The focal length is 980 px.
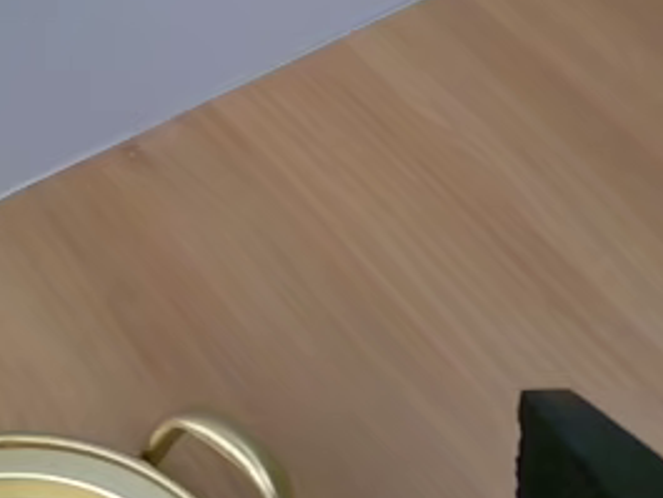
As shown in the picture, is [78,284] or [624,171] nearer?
[78,284]

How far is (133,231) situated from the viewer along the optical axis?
1.440 feet

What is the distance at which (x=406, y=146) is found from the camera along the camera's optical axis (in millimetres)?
476

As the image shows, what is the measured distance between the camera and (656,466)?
9.3 cm

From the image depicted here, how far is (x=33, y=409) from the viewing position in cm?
38.8

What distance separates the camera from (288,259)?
17.09 inches

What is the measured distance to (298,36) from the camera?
49.3 centimetres

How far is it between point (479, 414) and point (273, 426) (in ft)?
0.270

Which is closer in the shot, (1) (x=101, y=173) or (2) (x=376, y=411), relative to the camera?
(2) (x=376, y=411)

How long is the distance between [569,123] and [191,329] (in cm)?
21.7

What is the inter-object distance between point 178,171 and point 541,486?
369 mm

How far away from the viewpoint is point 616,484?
0.289 feet

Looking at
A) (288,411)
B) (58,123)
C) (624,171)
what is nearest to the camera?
(288,411)

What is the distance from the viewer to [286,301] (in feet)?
1.384

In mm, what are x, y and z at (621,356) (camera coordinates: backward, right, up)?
(-414, 123, -45)

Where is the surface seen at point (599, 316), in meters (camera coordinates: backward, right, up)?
(-0.425, 0.117, -0.029)

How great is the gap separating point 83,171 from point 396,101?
158 mm

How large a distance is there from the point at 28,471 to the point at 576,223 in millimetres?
269

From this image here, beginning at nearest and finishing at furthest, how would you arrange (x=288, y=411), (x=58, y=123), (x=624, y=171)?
(x=288, y=411)
(x=58, y=123)
(x=624, y=171)

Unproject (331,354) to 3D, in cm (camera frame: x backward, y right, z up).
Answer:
(-40.8, 0.0, -4.3)

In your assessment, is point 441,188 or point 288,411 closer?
point 288,411

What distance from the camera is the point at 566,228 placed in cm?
45.2

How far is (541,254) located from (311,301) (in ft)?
0.354
